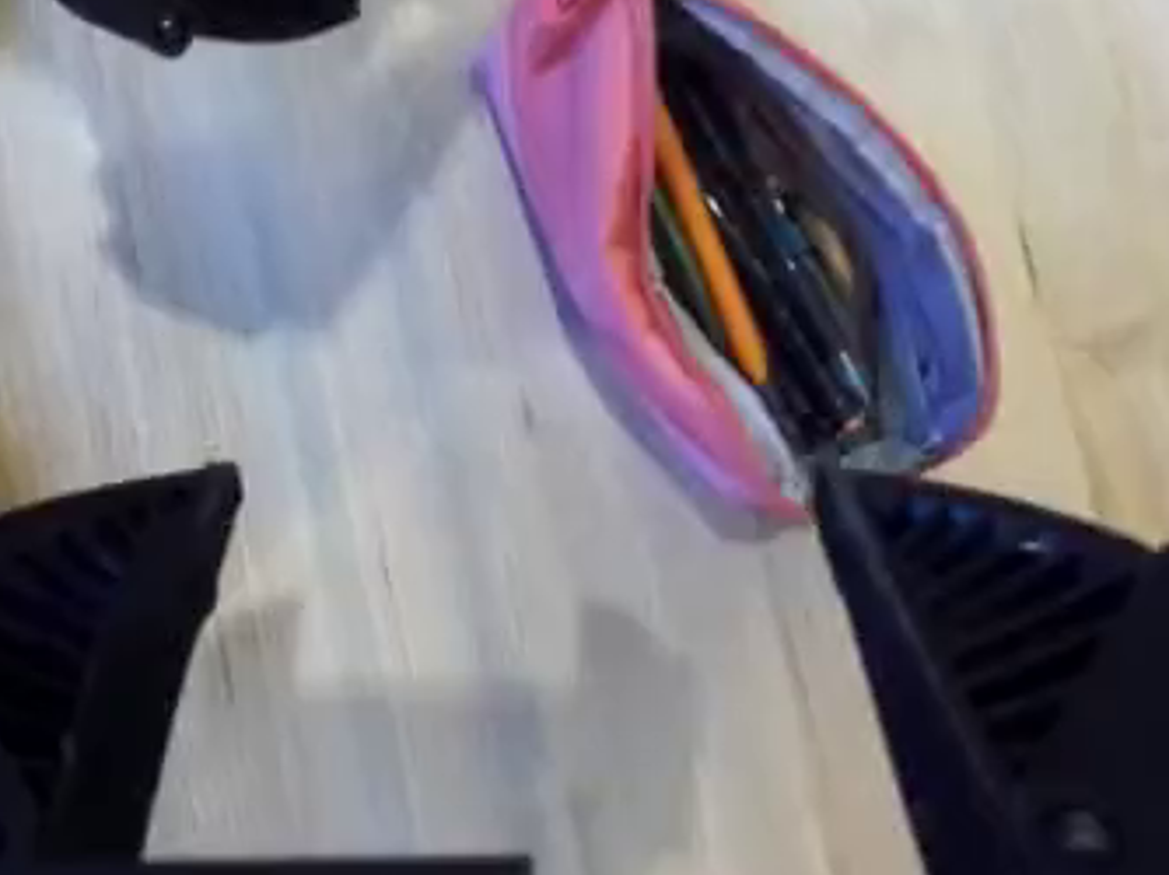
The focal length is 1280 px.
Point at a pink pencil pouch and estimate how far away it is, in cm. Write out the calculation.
Position in the image: (621, 33)
Edges: (583, 340), (865, 105)
Size in pixels = √((865 - 583)² + (340 - 105)²) = 367 px
Actual size ≈ 12.0 cm
Depth = focal length · actual size / size in pixels = 1280 · 12.0 / 367 = 41.9 cm
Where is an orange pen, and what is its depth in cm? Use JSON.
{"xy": [677, 169], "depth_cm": 44.5}
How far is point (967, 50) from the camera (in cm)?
51.9
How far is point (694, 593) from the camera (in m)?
0.478
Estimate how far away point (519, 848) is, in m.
0.459
